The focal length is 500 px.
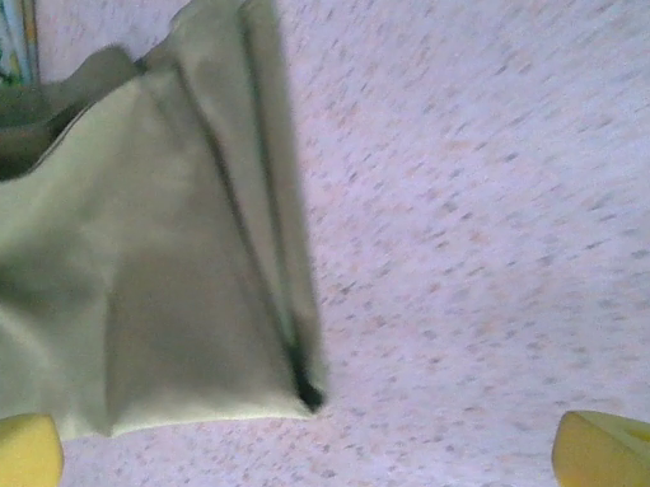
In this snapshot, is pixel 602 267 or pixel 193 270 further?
pixel 193 270

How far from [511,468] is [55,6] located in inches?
15.24

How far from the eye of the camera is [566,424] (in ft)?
0.302

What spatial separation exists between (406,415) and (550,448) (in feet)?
0.179

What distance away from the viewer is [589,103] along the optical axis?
171mm

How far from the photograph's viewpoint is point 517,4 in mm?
182

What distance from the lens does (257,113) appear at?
241 mm

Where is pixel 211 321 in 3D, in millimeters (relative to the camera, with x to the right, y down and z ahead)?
(-56, 38, 243)

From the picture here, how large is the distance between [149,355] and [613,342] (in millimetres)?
210

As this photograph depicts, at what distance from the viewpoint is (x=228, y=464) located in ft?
0.862

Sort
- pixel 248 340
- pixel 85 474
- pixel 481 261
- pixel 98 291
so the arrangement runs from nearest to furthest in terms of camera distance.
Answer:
pixel 481 261 < pixel 248 340 < pixel 98 291 < pixel 85 474

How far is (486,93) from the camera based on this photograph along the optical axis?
7.41 inches

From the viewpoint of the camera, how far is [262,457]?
0.820 ft

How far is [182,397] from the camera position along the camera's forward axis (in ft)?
0.813

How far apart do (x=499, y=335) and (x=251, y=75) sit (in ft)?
0.537

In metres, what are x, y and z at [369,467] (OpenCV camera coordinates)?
(0.019, 0.099, 0.218)

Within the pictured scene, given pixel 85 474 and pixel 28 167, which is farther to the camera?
pixel 85 474

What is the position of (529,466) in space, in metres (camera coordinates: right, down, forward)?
(0.075, 0.082, 0.183)

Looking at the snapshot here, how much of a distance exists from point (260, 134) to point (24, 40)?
0.223 m

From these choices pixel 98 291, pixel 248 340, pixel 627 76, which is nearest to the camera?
pixel 627 76

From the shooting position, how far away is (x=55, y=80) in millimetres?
338

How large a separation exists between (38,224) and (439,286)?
203 mm

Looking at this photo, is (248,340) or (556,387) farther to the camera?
(248,340)
